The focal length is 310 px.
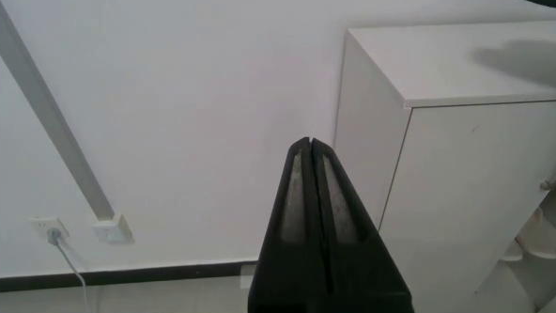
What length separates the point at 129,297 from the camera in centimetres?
77.8

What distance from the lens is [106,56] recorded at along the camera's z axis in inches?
18.61

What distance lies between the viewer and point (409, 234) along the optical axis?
0.40m

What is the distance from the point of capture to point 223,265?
782 millimetres

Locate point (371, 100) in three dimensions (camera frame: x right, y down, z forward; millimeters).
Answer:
(114, -69, 373)

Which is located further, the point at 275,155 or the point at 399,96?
the point at 275,155

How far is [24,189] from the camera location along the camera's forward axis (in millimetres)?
606

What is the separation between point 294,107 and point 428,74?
10.34 inches

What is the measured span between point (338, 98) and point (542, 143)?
29.6cm

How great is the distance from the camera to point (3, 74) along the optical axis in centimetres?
47.2

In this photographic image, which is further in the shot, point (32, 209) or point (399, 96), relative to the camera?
point (32, 209)

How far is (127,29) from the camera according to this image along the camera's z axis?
0.45 m

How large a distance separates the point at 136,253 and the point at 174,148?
33.6cm

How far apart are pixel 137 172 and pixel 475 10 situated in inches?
25.88

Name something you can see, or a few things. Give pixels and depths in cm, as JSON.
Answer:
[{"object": "white slippers", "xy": [537, 238], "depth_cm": 56.2}, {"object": "wall socket", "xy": [48, 230], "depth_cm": 67.1}]

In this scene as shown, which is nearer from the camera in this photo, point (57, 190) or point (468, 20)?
point (468, 20)

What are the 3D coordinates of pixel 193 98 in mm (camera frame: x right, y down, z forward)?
(-144, -98, 522)

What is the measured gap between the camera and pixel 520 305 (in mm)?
647
